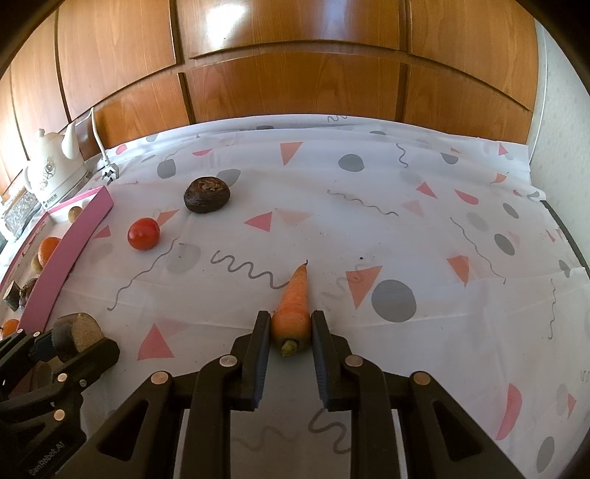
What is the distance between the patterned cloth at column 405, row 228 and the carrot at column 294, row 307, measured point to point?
12.2 cm

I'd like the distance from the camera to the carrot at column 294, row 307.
11.7 cm

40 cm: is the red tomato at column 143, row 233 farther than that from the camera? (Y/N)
N

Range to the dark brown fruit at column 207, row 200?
19.2 cm

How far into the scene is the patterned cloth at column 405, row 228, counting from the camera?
17.4 cm

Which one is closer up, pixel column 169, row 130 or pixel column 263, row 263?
pixel column 263, row 263

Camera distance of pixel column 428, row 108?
29.5 cm

